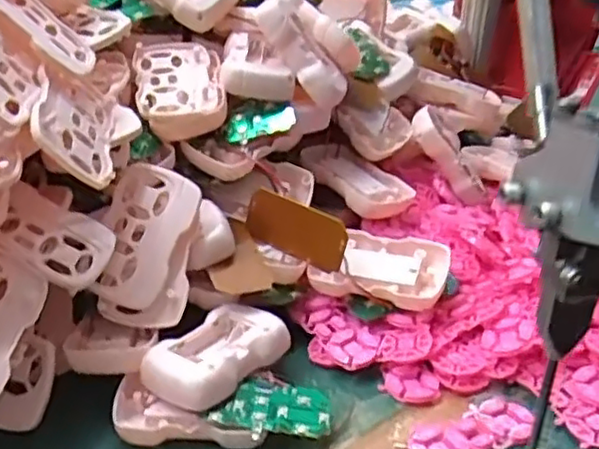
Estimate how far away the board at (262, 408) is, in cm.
36.0
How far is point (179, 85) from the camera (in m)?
0.453
